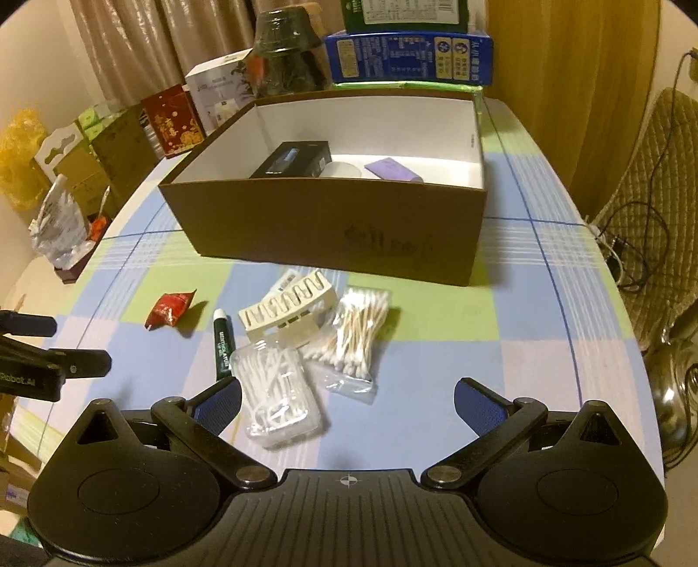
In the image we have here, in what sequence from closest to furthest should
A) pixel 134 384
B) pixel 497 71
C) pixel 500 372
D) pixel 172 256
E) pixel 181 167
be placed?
pixel 500 372 < pixel 134 384 < pixel 181 167 < pixel 172 256 < pixel 497 71

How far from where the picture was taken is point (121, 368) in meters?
0.307

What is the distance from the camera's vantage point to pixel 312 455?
0.235 meters

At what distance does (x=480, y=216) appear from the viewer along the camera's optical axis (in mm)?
240

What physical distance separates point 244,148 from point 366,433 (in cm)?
44.1

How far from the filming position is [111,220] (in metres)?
1.016

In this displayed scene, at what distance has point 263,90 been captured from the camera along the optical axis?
1.673ft

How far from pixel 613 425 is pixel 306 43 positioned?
609 millimetres

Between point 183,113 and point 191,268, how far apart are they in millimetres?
415

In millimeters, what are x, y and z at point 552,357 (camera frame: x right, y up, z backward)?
(187, -50, -251)

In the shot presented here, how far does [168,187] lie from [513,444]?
37.5 cm

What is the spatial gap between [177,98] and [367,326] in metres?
0.622

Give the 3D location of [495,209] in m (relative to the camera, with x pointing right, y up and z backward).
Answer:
(0.191, 0.119, -0.377)

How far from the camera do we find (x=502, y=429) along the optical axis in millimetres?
71

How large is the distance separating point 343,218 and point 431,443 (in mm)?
203

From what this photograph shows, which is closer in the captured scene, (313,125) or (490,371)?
(490,371)

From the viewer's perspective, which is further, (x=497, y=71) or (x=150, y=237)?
(x=497, y=71)

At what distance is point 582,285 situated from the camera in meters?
0.291

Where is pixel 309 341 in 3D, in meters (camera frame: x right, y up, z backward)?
(-0.035, -0.036, -0.299)

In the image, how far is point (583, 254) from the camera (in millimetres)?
316

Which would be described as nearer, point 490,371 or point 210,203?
point 490,371

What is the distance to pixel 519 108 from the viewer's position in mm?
611

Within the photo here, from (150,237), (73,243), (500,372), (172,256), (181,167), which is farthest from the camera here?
(73,243)
